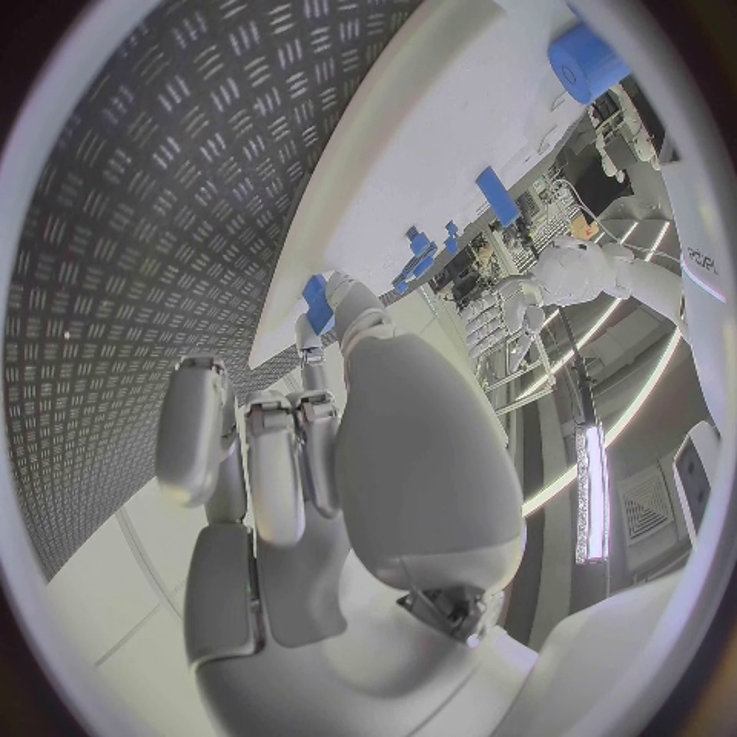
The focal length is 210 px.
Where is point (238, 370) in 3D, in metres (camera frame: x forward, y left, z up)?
(0.169, 0.112, -0.001)

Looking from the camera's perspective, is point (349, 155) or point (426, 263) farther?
point (426, 263)

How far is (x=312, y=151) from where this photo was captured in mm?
58

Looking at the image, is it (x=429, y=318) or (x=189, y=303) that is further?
(x=429, y=318)

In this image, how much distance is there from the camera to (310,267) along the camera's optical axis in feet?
0.363

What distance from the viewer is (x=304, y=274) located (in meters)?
0.112

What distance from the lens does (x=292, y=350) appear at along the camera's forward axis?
0.241 metres

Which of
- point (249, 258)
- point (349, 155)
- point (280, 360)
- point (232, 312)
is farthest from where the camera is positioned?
point (280, 360)

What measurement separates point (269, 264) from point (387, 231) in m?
0.071

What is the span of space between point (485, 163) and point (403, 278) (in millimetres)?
197

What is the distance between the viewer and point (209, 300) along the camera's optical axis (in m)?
0.080

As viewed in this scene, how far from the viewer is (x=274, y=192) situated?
0.063 m

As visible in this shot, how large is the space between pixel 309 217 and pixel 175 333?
0.077 meters

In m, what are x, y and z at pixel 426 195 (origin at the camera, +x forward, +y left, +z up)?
(0.102, -0.037, 0.081)

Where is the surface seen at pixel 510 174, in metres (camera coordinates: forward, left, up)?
(0.174, -0.185, 0.195)

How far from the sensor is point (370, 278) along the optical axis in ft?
0.701

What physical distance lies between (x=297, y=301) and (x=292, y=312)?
1.2 centimetres

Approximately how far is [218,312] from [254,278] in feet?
0.078

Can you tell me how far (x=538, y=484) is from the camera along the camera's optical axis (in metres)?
1.778

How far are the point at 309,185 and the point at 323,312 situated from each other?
0.061 metres

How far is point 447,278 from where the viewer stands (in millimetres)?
1939

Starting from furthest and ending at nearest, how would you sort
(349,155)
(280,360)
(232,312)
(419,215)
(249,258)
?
(280,360) → (419,215) → (232,312) → (249,258) → (349,155)

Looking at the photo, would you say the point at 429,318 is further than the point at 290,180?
Yes
